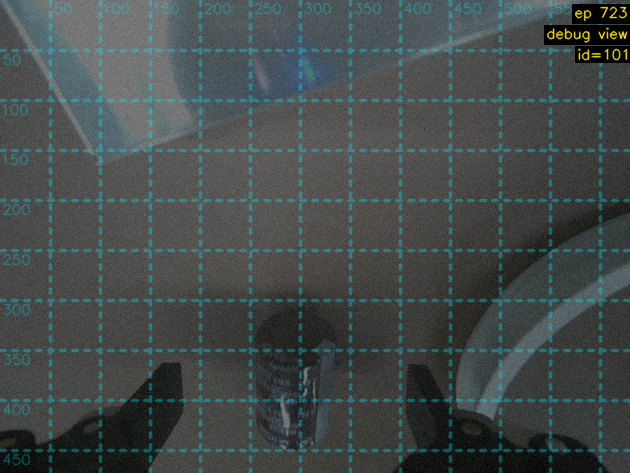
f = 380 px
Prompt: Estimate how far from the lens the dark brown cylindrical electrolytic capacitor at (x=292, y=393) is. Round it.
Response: The camera is 5 in from the dark brown cylindrical electrolytic capacitor at (x=292, y=393).

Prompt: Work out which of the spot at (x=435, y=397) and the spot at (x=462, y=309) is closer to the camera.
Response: The spot at (x=435, y=397) is closer.

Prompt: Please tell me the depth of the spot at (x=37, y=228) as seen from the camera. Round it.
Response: 6 in from the camera.

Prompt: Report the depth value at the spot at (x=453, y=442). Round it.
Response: 4 in or so.

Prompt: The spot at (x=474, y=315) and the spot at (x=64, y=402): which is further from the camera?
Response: That would be the spot at (x=64, y=402).

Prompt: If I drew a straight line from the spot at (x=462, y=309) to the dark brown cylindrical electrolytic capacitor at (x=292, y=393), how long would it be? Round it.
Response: 3 in or so.

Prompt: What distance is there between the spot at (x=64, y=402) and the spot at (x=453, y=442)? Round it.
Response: About 7 in.

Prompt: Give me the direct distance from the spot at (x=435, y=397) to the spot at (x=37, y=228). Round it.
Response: The distance is about 6 in.

